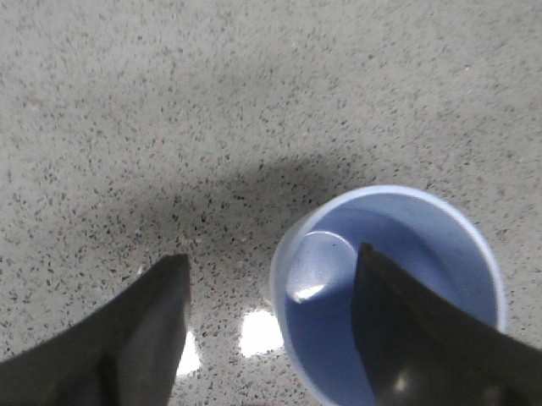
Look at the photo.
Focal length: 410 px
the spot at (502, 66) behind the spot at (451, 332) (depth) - 19.6 cm
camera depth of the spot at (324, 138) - 25.1 cm
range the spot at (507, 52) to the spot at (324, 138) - 13.6 cm
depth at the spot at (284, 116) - 25.0 cm
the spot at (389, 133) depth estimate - 25.6 cm
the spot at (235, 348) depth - 23.0 cm
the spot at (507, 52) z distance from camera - 27.2 cm
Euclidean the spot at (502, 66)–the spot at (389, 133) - 9.0 cm
